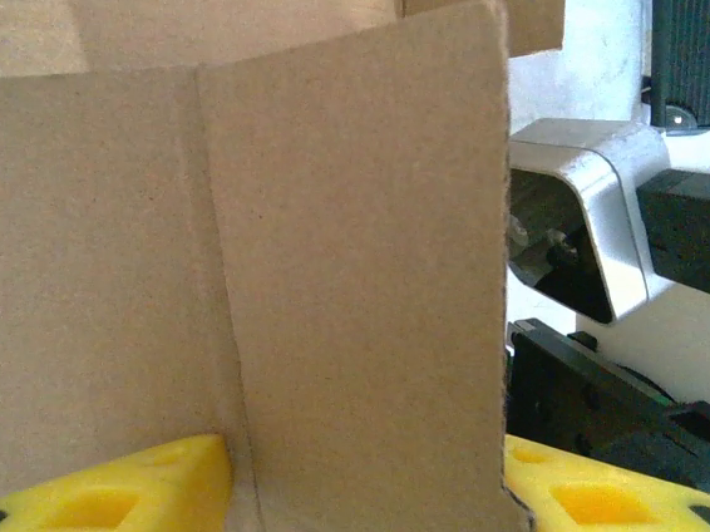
[request] What depth does the camera see point column 315, row 218 at? [millimetres] Digits only.
[reply] 69
[request] Quick one: depth of point column 264, row 433? [millimetres] Digits only.
[reply] 87
[request] What distance is point column 146, row 382 from the camera at? [millimetres] Digits only.
[reply] 85
[request] Estimate depth: point column 688, row 271. [millimetres] Digits only.
[reply] 105
[request] Would you say point column 556, row 168 lies more than 60 mm from where the camera is? Yes or no?
[reply] yes
